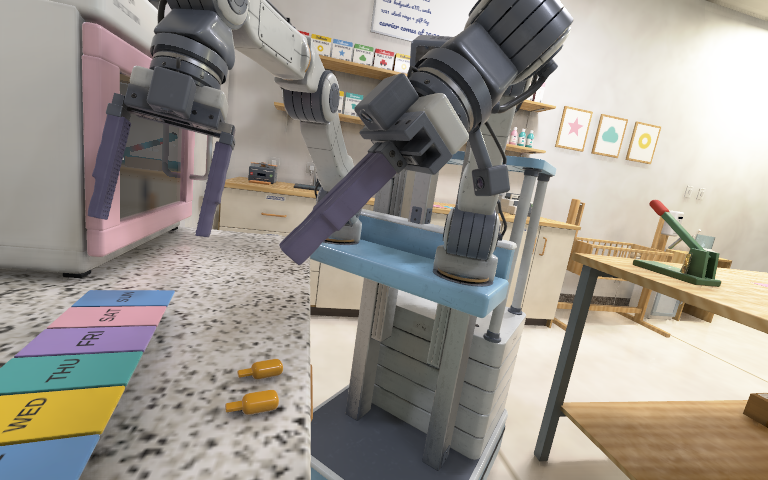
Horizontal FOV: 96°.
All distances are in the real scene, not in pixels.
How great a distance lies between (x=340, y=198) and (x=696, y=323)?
4700 millimetres

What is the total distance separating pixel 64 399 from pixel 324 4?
3.001 metres

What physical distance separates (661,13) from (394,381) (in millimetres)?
4012

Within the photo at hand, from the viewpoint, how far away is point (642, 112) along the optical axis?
3295 millimetres

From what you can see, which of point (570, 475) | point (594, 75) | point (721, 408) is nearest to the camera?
point (570, 475)

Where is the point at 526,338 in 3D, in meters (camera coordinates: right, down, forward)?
(1.060, 0.732, 2.576)

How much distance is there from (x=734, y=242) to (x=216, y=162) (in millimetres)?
5425

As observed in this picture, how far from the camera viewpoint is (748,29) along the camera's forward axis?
333.4 centimetres

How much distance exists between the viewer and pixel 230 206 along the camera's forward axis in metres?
2.117

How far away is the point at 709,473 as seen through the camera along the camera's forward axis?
43.88 inches

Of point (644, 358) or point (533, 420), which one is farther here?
point (644, 358)

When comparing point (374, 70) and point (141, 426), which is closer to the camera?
point (141, 426)

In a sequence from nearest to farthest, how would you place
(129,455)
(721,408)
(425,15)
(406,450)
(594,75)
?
(129,455) → (406,450) → (721,408) → (425,15) → (594,75)

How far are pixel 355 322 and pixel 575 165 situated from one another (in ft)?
8.294

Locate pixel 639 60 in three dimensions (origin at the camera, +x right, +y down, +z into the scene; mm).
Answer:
(2339, -1644, 3171)

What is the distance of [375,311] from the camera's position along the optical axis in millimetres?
1092

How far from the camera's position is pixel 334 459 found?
1006mm

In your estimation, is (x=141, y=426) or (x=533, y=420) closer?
(x=141, y=426)

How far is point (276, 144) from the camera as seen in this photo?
2697 millimetres

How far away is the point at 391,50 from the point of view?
2.719 meters

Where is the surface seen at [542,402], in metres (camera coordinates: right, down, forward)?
(0.828, 0.849, 1.810)

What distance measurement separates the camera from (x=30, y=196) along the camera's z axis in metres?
0.375

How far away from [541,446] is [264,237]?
1392mm
